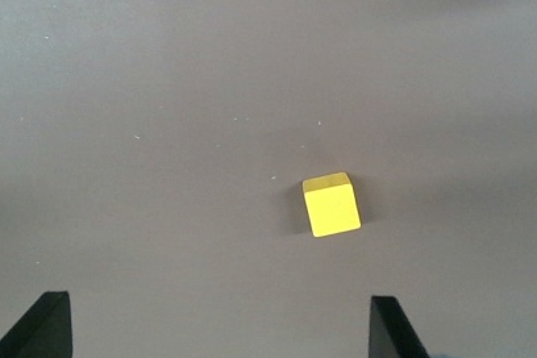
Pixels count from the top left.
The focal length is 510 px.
Query: left or right to line up w/ the yellow block?
Result: right
Query: How far ahead of the fingertips, in the direction they point, is the yellow block? In mm, please. Number only.
Result: 347
